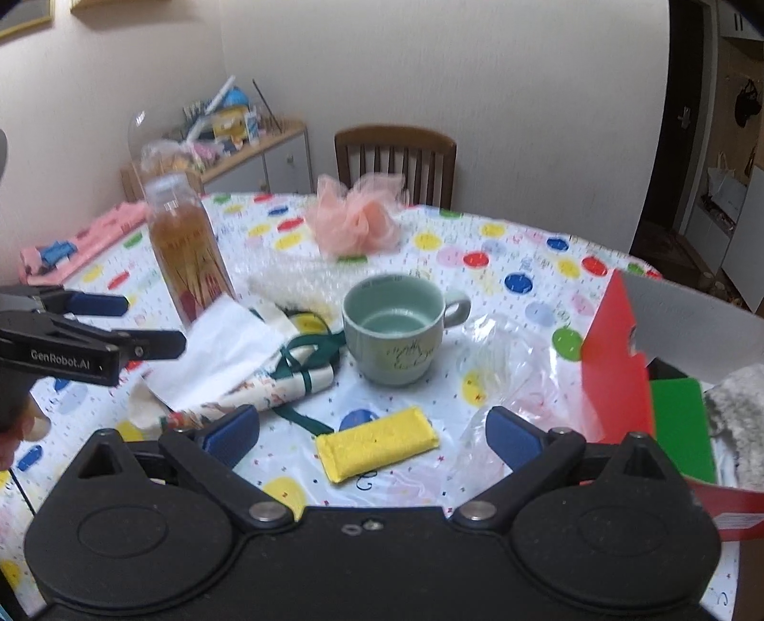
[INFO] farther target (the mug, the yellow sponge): the mug
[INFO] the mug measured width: 0.091 meters
